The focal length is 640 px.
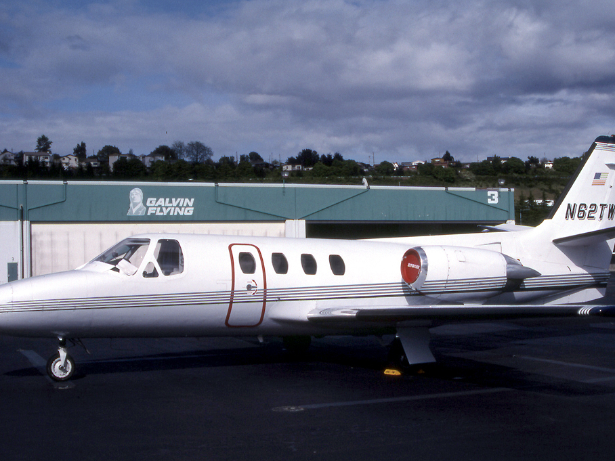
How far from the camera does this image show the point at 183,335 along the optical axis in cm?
1092

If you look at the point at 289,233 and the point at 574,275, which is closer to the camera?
the point at 574,275

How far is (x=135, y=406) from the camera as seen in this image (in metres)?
8.89

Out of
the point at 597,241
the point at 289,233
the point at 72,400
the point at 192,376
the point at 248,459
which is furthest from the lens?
the point at 289,233

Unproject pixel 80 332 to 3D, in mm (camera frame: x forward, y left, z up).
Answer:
(10204, 3579, -1619)

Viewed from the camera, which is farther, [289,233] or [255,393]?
[289,233]

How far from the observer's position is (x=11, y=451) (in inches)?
266

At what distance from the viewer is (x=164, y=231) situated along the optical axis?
4143cm

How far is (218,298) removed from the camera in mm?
10750

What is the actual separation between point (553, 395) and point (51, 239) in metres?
34.3

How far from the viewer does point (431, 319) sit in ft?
34.7

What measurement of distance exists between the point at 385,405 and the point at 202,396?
8.95 ft

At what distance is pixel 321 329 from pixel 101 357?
488 cm

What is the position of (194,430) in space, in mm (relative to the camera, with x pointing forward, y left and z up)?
(7610, 1338, -2376)

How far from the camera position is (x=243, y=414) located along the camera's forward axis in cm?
839

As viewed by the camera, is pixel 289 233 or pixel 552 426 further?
pixel 289 233

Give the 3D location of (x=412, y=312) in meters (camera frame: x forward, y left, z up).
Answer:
(10.05, -1.67, -1.30)

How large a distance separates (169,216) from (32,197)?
7.79 metres

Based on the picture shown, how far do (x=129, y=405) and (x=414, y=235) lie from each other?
39.6 m

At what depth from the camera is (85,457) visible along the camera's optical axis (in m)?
6.51

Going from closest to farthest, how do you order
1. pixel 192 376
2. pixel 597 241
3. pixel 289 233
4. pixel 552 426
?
pixel 552 426
pixel 192 376
pixel 597 241
pixel 289 233

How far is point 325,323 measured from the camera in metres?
11.0

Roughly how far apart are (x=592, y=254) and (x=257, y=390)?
8.00m
